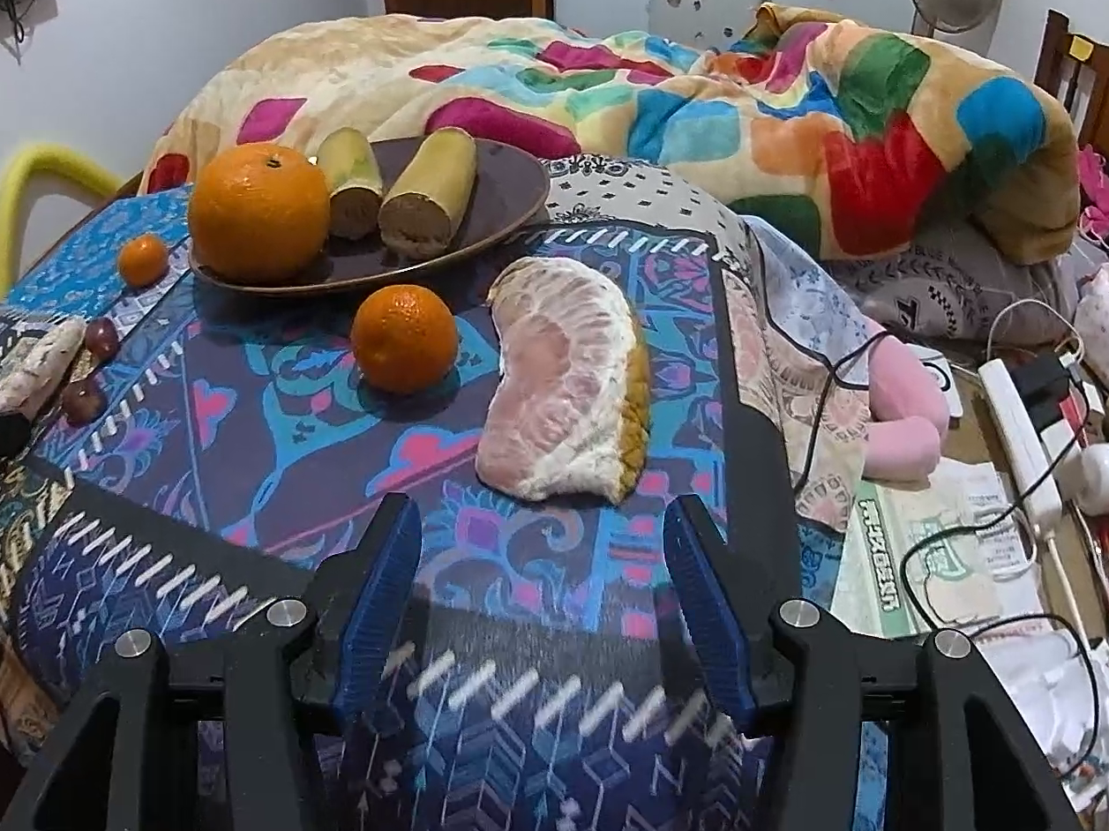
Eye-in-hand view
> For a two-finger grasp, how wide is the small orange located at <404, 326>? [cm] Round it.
roughly 3 centimetres
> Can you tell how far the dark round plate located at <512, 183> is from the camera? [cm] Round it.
Depth: 28 centimetres.
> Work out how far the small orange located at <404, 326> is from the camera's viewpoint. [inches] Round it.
7 inches from the camera.
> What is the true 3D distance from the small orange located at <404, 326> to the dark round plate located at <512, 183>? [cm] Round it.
Roughly 15 centimetres in a straight line.
